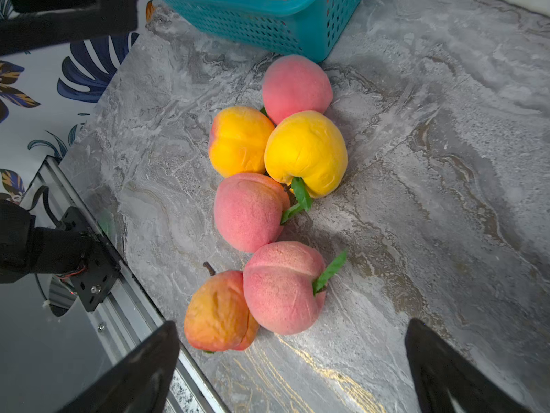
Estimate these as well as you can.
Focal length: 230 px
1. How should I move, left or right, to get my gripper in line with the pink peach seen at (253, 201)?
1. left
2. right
1. left
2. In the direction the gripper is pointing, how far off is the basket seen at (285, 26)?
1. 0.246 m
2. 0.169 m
1. 0.246 m
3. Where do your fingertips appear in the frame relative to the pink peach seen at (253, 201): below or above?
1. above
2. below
2. below
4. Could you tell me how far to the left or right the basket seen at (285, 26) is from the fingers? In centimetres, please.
Left: 1.3 cm.
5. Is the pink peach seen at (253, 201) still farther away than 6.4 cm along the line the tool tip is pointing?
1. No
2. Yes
2. Yes
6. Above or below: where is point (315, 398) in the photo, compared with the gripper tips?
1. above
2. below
2. below
